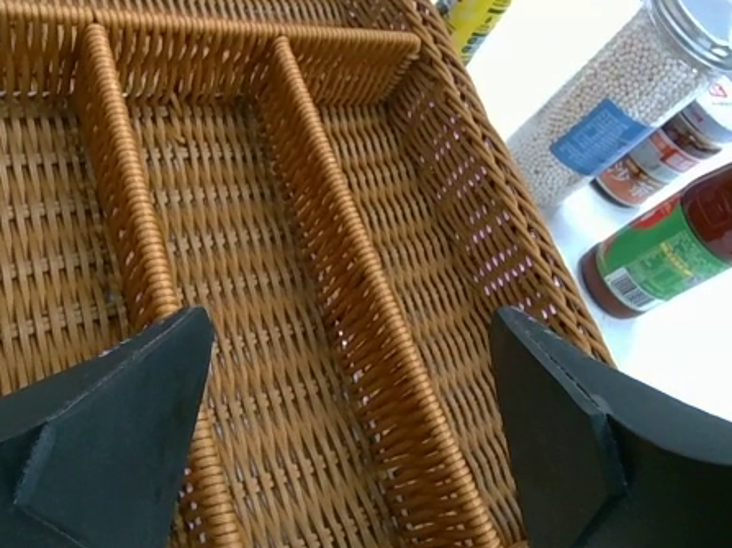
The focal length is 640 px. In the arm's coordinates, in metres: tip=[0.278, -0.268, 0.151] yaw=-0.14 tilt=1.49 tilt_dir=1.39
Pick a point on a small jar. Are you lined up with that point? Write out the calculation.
Small jar: at (686, 36)
Going straight down, the gripper lands at: (203, 462)
Gap right in the image ≈ 0.176 m
Gap up in the image ≈ 0.196 m
Image right, in the arm's axes = (cos(yaw), sin(yaw)) = (cos(-0.14), sin(-0.14)) = (0.990, -0.140)
Image up, in the arm's axes = (-sin(yaw), cos(yaw)) = (0.140, 0.990)
Move = gap right * image right + gap up * image up = 0.176 * (0.990, -0.140) + 0.196 * (0.140, 0.990) = (0.202, 0.169) m
Target = tip + move = (0.278, -0.268) + (0.202, 0.169) = (0.480, -0.099) m
Length of the move = sqrt(0.202^2 + 0.169^2) = 0.263 m
Lined up (within 0.02 m)? 0.263 >= 0.02, so no
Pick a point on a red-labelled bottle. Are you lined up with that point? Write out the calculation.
Red-labelled bottle: at (716, 224)
Going straight down, the gripper lands at: (203, 462)
Gap right in the image ≈ 0.234 m
Gap up in the image ≈ 0.132 m
Image right, in the arm's axes = (cos(yaw), sin(yaw)) = (cos(-0.14), sin(-0.14)) = (0.990, -0.140)
Image up, in the arm's axes = (-sin(yaw), cos(yaw)) = (0.140, 0.990)
Move = gap right * image right + gap up * image up = 0.234 * (0.990, -0.140) + 0.132 * (0.140, 0.990) = (0.250, 0.098) m
Target = tip + move = (0.278, -0.268) + (0.250, 0.098) = (0.528, -0.170) m
Length of the move = sqrt(0.250^2 + 0.098^2) = 0.269 m
Lined up (within 0.02 m)? 0.269 >= 0.02, so no
